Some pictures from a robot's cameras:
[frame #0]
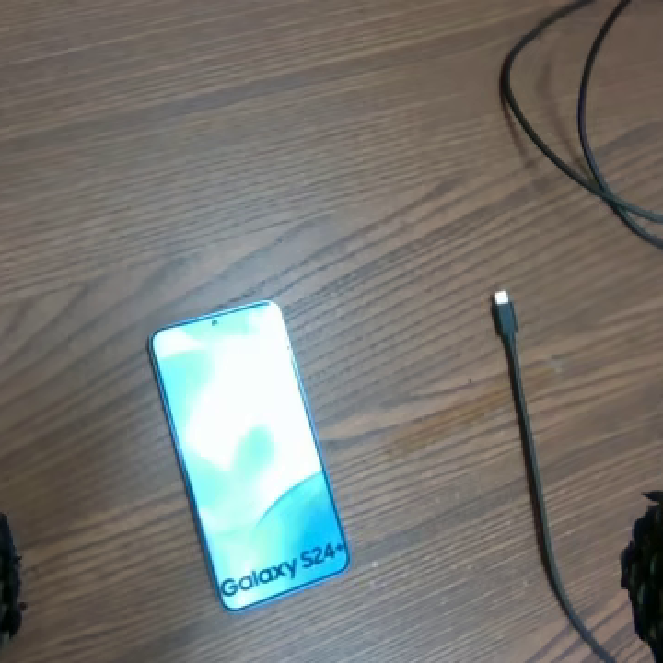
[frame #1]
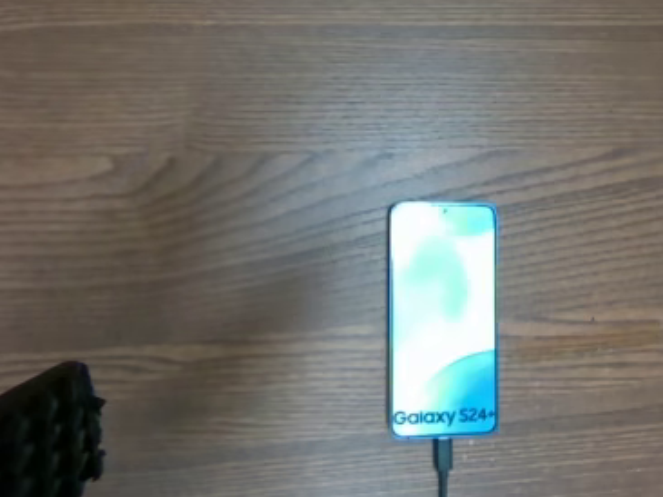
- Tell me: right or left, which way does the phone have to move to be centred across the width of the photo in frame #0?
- Right
